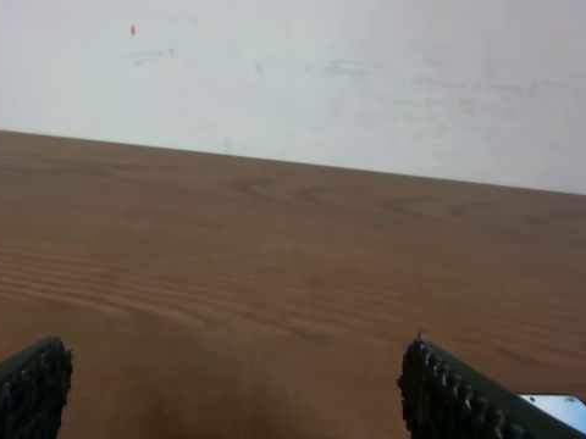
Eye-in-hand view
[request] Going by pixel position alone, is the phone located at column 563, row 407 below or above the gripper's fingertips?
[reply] below
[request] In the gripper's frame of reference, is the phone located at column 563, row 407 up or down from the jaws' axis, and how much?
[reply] down: 17.0 cm
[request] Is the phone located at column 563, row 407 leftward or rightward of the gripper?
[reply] right
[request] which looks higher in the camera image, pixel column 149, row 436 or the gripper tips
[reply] the gripper tips
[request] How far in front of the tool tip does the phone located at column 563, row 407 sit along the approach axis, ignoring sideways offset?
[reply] about 12.1 cm
